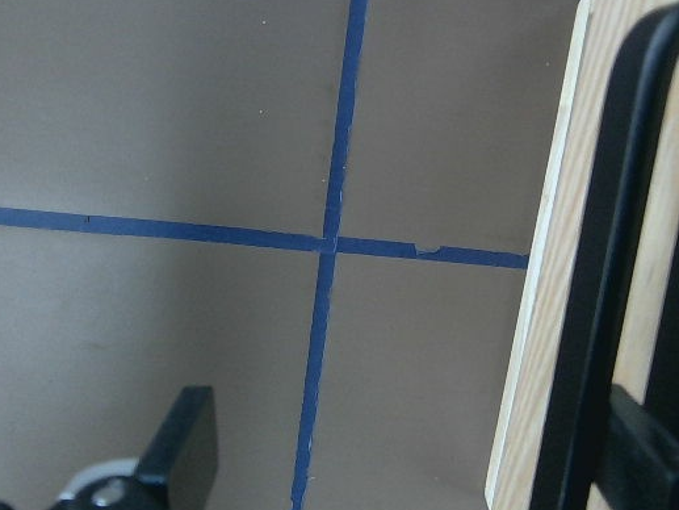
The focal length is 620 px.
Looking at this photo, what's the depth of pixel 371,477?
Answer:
about 40.0 cm
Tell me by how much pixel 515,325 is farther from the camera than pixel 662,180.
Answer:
about 23.5 cm
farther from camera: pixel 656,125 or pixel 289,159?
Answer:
pixel 289,159
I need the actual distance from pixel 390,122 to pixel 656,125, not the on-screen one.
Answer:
about 25.1 cm
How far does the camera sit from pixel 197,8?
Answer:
about 33.1 cm
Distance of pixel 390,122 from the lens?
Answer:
about 35.7 cm
